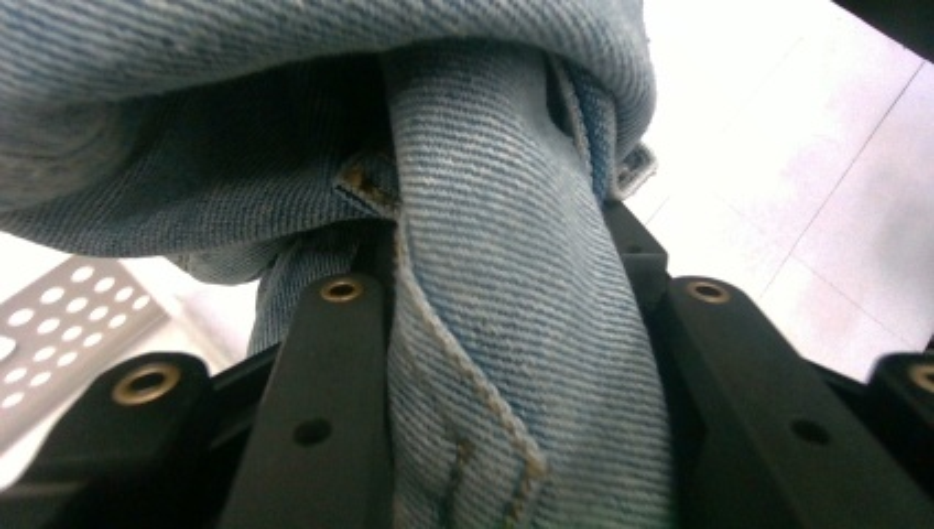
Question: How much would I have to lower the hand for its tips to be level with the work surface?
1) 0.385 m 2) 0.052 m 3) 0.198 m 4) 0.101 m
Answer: 3

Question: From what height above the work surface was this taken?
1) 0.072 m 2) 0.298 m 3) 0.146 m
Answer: 2

